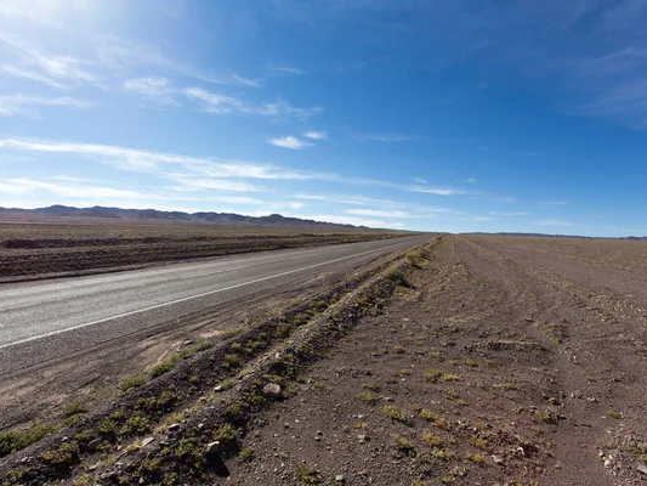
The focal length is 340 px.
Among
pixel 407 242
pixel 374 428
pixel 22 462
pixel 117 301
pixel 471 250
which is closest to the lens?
pixel 22 462

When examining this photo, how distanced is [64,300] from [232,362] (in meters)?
7.11

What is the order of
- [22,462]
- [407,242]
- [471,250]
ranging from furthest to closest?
[407,242]
[471,250]
[22,462]

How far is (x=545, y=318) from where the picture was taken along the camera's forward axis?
32.2 feet

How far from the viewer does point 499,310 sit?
10.6m

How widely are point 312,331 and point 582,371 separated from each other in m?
5.15

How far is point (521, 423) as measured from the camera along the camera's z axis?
4489 mm

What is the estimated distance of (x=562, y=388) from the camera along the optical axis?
5.61 metres

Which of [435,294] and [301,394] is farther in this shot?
[435,294]

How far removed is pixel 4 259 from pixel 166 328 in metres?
14.2

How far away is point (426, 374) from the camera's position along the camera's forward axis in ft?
19.0

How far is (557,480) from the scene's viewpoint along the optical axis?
3483mm

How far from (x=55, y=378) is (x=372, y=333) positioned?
5853mm

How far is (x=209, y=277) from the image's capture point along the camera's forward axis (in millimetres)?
14794

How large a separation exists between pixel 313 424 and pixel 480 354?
170 inches

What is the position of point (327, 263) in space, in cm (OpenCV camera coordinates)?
(24, 132, 2226)

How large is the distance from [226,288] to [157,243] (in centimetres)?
2171

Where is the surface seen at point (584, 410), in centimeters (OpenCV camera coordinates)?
(379, 243, 494)

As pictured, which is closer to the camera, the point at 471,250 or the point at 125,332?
the point at 125,332

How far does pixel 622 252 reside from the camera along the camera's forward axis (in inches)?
1788

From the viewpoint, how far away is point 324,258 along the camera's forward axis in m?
25.6

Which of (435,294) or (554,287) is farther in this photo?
(554,287)

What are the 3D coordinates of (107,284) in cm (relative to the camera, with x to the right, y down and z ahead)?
(-773, 151, 1239)
